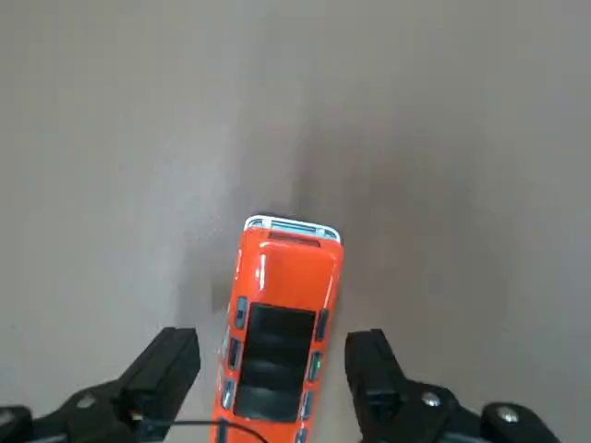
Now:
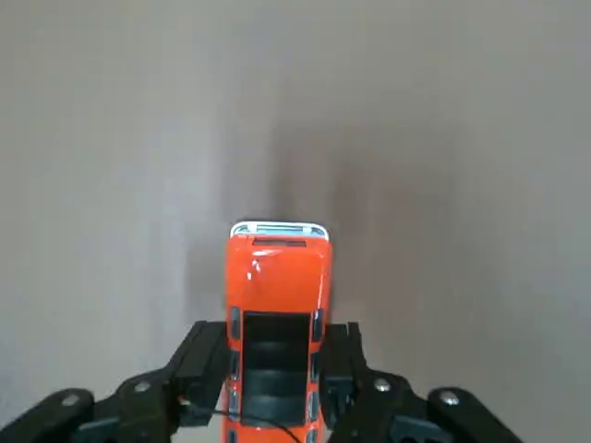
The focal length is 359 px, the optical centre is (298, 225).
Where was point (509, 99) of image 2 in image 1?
[498, 191]
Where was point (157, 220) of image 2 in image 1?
[145, 284]
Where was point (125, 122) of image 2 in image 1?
[122, 189]
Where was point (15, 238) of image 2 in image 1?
[9, 291]
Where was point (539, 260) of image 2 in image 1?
[517, 350]
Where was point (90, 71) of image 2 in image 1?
[94, 139]
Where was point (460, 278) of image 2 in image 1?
[436, 361]
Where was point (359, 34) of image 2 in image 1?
[354, 120]
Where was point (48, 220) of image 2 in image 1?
[42, 276]
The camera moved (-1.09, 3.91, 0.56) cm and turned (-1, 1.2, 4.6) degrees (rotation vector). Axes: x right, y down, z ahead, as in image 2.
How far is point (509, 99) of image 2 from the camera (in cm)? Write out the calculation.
Same point in image 1: (498, 191)
Lens distortion: small
With the camera's turn undone = (498, 191) rotated by (1, -1.2, -4.6) degrees = (485, 170)
Parallax in y = 170 - 99 = 71 px
Pixels from centre = 170 - 225 = -55 px
Depth = (focal length * move down - pixels from centre * move ahead) / parallax = (359 * 3.91 - (-55) * 0.56) / 71 = (1403.69 - (-30.8)) / 71 = 1434.49 / 71 = 20.2 cm
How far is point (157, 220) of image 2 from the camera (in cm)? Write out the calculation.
Same point in image 1: (145, 284)
Lens distortion: small
With the camera's turn undone = (145, 284) rotated by (1, -1.2, -4.6) degrees = (142, 291)
Parallax in y = 291 - 220 = 71 px
Pixels from centre = 291 - 225 = 66 px
Depth = (focal length * move down - pixels from centre * move ahead) / parallax = (359 * 3.91 - 66 * 0.56) / 71 = (1403.69 - 36.96) / 71 = 1366.73 / 71 = 19.2 cm
